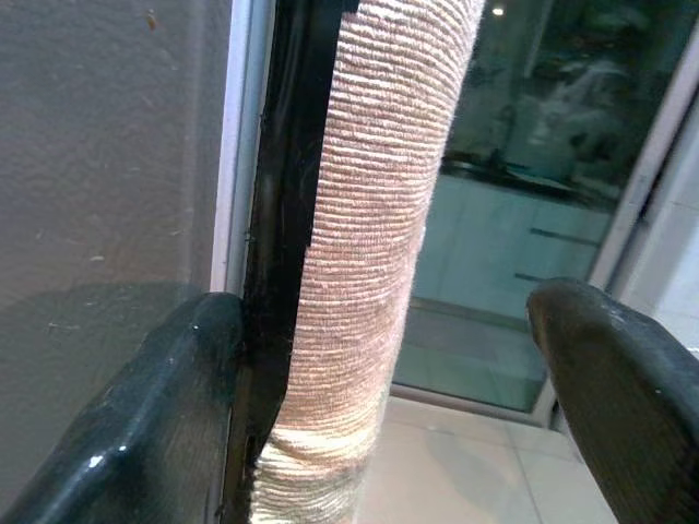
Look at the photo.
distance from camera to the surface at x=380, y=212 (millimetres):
92
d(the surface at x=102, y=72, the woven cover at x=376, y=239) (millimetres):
60
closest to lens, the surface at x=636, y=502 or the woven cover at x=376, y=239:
surface at x=636, y=502
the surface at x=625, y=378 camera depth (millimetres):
68
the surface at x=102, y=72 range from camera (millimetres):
79
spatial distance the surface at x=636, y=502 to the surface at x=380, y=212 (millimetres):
64
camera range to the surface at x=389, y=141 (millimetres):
86
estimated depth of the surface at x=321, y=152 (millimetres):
80
